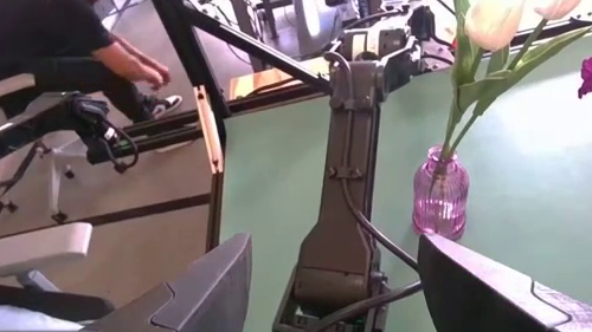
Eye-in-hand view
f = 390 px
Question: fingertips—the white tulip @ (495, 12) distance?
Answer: about 21.6 cm

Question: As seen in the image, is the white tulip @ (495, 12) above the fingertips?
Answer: yes

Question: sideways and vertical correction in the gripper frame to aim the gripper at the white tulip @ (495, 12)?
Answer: right: 10.8 cm, up: 7.5 cm

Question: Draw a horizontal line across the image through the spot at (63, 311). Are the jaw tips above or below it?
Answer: above

